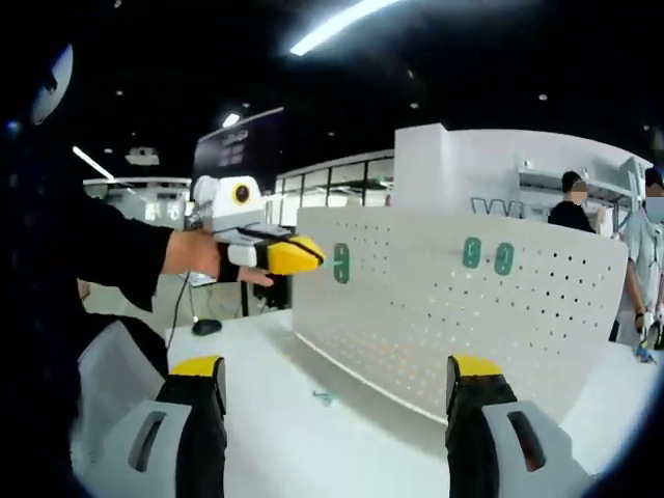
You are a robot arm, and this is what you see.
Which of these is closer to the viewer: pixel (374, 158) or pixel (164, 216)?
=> pixel (374, 158)
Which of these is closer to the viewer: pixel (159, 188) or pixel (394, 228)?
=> pixel (394, 228)
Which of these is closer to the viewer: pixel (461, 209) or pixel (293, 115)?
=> pixel (461, 209)
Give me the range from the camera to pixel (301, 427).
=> about 0.9ft
